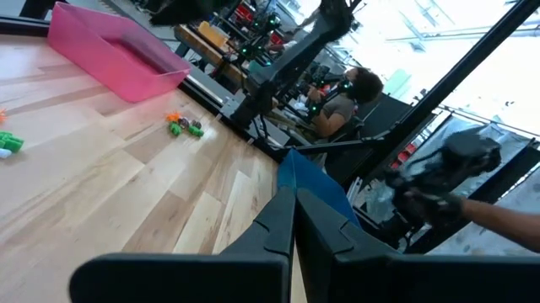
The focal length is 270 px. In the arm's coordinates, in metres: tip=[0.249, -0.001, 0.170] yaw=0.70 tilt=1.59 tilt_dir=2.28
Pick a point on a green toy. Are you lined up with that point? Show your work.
Green toy: at (13, 142)
Where the gripper would land, going straight down: below the image
Error right in the image: about -0.191 m
Error up in the image: about 0.152 m
Image right, in the arm's axes = (cos(yaw), sin(yaw)) = (cos(0.70), sin(0.70)) = (0.765, 0.644)
Image up, in the arm's axes = (-sin(yaw), cos(yaw)) = (-0.644, 0.765)
Move = error right * image right + error up * image up = -0.191 * (0.765, 0.644) + 0.152 * (-0.644, 0.765) = (-0.244, -0.007) m
Goal = tip + move = (0.249, -0.001) + (-0.244, -0.007) = (0.005, -0.008) m
Length of the move = sqrt((-0.244)^2 + (-0.007)^2) = 0.244 m
Lined up (within 0.02 m)? 0.244 >= 0.02, so no
